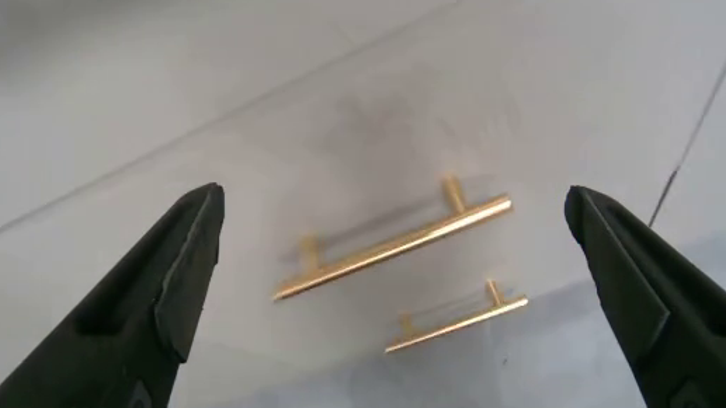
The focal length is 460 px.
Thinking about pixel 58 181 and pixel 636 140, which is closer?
pixel 58 181

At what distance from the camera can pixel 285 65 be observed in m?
0.21

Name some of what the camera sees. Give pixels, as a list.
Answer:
- bottom handle [461,324]

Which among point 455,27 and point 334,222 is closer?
point 455,27

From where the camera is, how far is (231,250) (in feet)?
1.04

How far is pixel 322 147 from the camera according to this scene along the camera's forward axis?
26.1cm

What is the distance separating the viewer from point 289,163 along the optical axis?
26.4 cm

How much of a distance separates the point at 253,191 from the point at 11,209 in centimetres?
12.0

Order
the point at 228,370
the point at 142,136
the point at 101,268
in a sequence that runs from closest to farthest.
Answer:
the point at 142,136 → the point at 101,268 → the point at 228,370

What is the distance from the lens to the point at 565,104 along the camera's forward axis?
28.9 cm

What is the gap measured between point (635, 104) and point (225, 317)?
364mm

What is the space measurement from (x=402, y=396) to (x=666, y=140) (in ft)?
1.61

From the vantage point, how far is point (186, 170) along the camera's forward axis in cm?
24.2

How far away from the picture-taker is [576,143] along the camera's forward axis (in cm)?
32.7

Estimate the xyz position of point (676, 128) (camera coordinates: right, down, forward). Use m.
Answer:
(0.238, -0.058, 0.344)

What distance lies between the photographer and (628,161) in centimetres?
36.5

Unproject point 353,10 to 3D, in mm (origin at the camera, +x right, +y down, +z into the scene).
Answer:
(-4, -83, 195)

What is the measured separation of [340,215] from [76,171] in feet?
0.52
